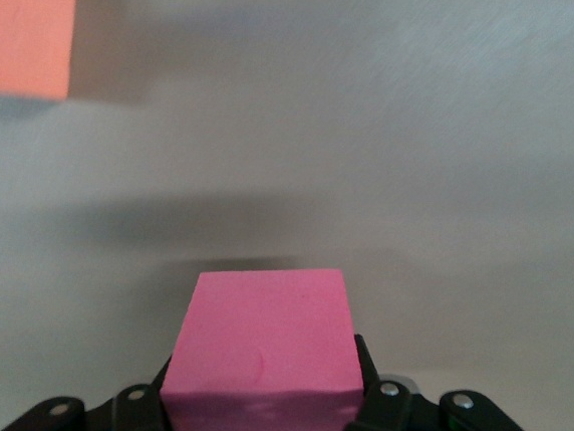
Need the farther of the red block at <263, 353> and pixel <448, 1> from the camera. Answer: Pixel <448, 1>, I'd say.
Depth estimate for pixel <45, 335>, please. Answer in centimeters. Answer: About 26.1 centimeters.
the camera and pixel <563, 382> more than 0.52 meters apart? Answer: nope
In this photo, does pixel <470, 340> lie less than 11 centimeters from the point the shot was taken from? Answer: nope
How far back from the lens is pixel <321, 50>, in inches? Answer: Depth: 8.0 inches.
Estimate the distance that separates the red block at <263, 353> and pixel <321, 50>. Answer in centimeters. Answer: Roughly 15.5 centimeters in a straight line.
